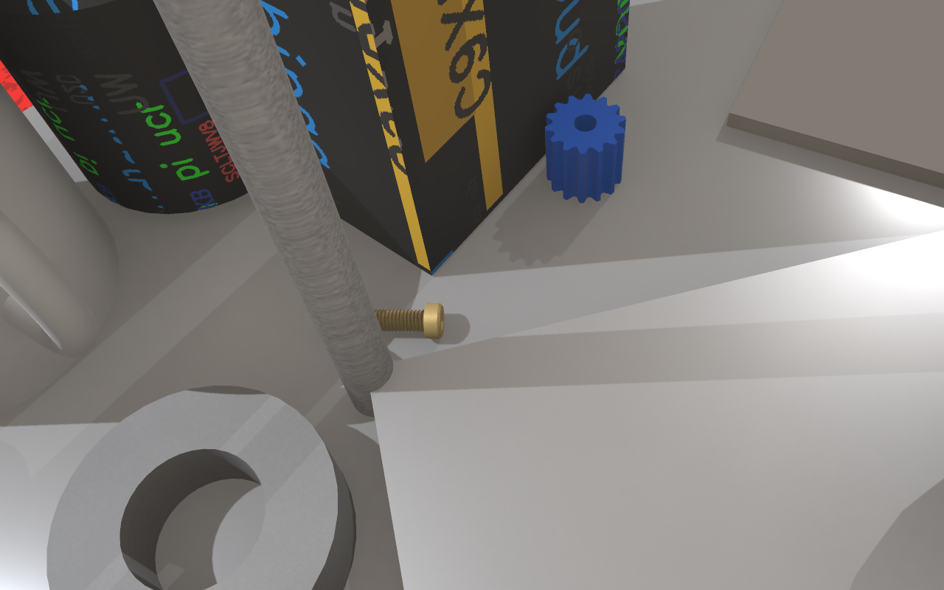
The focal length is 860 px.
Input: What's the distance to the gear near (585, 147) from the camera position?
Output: 23.0 cm
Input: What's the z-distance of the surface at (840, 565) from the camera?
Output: 17.4 cm
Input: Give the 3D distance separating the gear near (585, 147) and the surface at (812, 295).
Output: 6.8 cm
